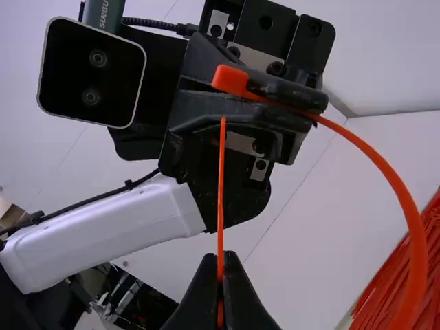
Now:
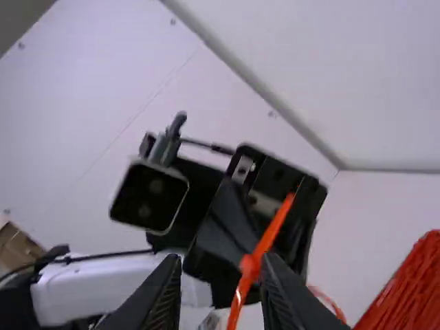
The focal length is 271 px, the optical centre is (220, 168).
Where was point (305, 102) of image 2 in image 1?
hidden
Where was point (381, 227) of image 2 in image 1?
[399, 171]
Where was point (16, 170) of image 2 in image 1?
[1, 145]
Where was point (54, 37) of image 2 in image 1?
out of view
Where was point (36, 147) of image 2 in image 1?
[18, 118]
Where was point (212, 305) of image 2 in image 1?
moved
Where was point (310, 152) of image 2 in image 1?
hidden
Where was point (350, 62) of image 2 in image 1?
out of view
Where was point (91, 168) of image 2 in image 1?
[82, 137]
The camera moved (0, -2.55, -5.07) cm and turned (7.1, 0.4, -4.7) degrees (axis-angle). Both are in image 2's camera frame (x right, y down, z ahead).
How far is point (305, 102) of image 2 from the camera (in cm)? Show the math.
Same point in image 1: hidden, so can't triangulate
Estimated depth ≈ 76.4 cm
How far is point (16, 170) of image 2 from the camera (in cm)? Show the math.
Same point in image 1: (1, 145)
Lens distortion: small
Without the rotation = (1, 145) rotated by (-7.1, -0.4, 4.7) degrees = (1, 161)
Parallax in x = 1 - 16 = -15 px
Pixels from centre = 1 - 220 = -219 px
Depth = (focal length * move right - pixels from centre * move ahead) / parallax = (271 * 0 - (-219) * (-5.07)) / (-15) = (0 - 1110.33) / (-15) = -1110.33 / (-15) = 74.0 cm
